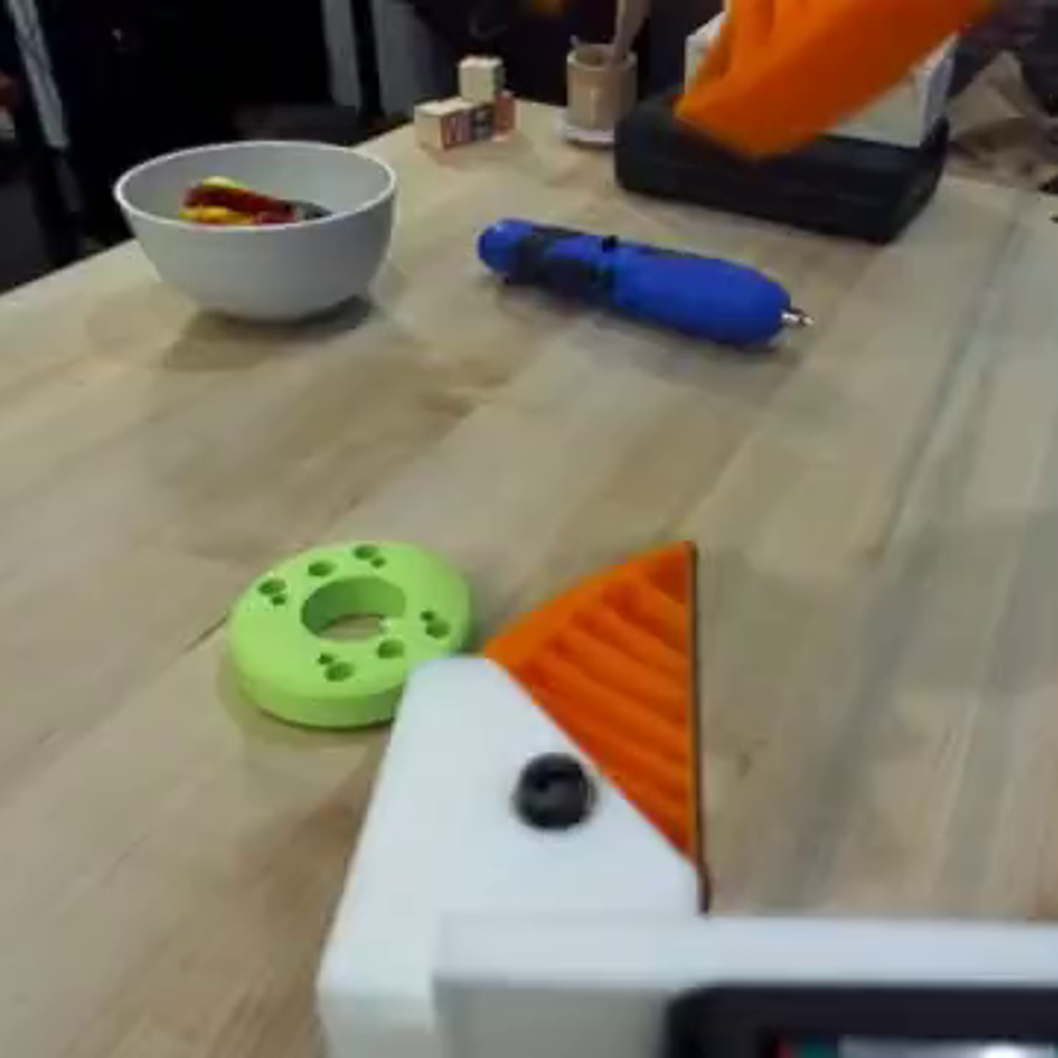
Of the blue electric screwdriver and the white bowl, the blue electric screwdriver is less tall.
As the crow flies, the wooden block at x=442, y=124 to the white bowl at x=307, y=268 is 14.9 inches.
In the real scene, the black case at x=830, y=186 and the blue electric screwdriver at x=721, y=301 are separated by 8.7 inches, point to point.
